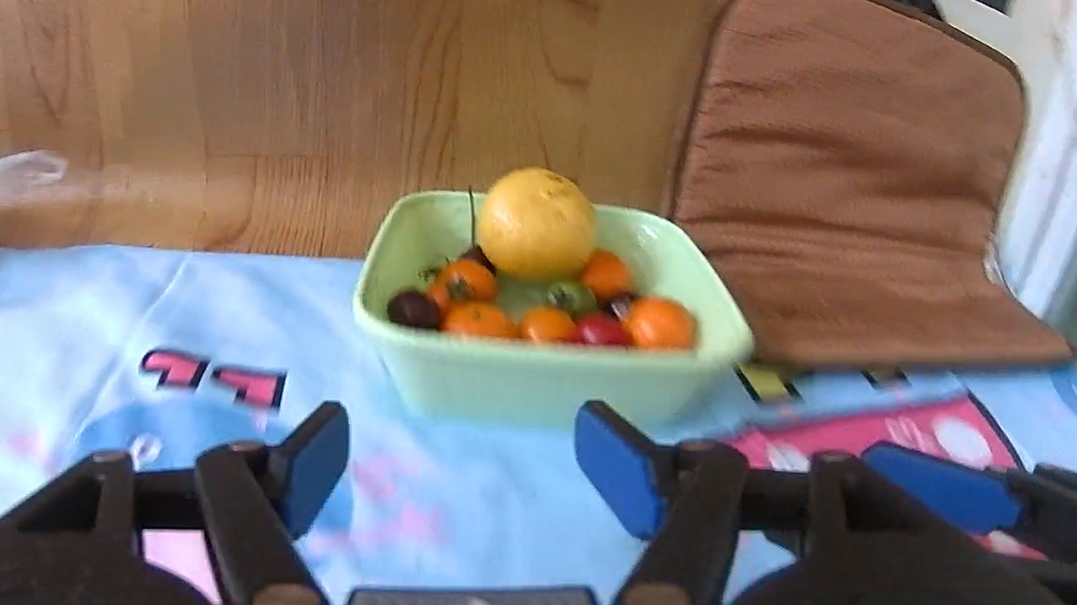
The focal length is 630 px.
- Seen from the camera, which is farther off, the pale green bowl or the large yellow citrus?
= large yellow citrus
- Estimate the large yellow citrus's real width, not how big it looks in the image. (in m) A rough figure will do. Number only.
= 0.07
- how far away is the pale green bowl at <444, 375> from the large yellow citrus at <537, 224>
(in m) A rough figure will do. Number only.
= 0.11
